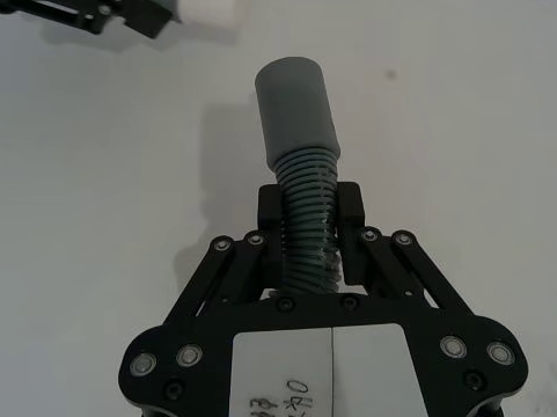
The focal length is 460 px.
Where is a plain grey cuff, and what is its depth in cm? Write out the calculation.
Location: (294, 110)
Edge pixels: (259, 116), (329, 105)
Size in pixels = √((329 - 259)² + (116 - 105)²) = 71 px
True size ≈ 2.8 cm
Depth = focal length × true size / size in pixels = 460 × 2.8 / 71 = 18.1 cm
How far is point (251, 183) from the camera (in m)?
0.221
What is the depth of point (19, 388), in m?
0.182
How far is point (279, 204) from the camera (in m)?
0.162
